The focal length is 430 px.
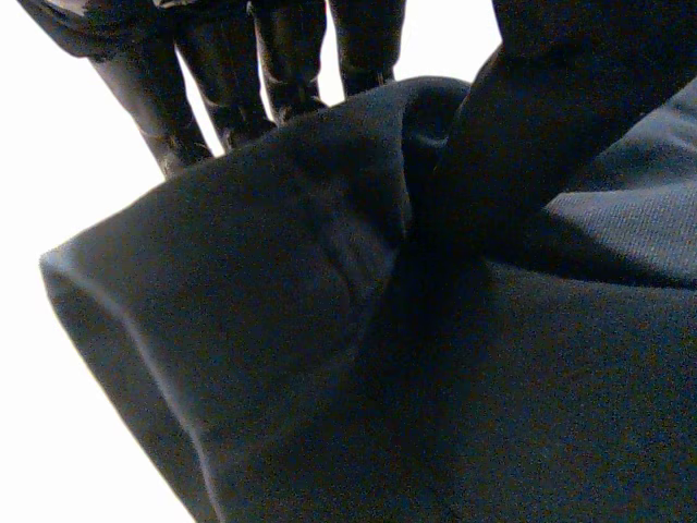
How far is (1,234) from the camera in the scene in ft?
1.670
